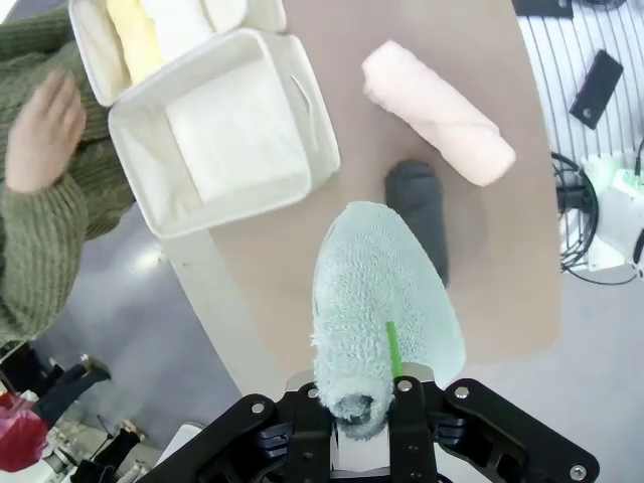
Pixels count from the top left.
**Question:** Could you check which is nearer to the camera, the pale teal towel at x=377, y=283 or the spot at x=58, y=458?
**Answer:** That would be the pale teal towel at x=377, y=283.

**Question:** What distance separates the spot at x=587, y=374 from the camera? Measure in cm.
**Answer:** Its depth is about 149.8 centimetres.

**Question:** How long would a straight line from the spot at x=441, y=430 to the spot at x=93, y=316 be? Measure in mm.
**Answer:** Straight line: 3012 millimetres.

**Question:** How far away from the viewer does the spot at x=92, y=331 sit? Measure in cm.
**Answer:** I'd say 254.7 centimetres.

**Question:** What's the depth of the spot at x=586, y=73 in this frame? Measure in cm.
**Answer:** Roughly 48.4 centimetres.

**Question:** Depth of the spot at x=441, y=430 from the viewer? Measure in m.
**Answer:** I'd estimate 0.099 metres.

